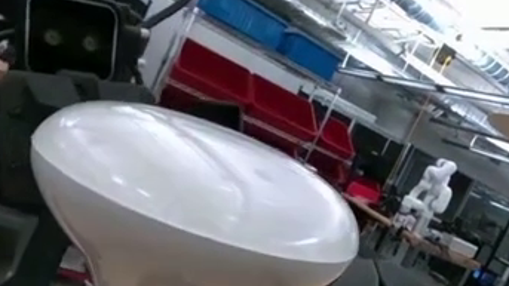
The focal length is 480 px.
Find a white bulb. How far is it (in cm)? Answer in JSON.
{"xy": [209, 228], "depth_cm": 10.4}
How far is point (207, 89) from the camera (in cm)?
313.1
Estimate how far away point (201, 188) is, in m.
0.110
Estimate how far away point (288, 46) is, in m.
3.337
